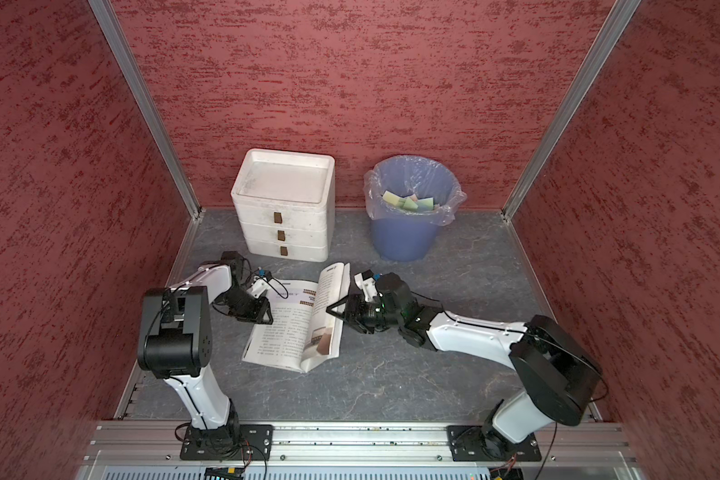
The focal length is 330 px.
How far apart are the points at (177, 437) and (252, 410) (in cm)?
16.9
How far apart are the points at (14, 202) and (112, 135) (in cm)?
31.6
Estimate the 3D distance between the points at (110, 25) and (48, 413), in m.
0.856
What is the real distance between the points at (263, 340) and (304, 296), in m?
0.167
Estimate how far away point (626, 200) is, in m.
0.770
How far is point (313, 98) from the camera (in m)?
0.932
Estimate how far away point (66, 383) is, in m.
0.680
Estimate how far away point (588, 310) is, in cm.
87.9
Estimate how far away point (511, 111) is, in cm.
97.0
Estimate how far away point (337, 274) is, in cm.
88.8
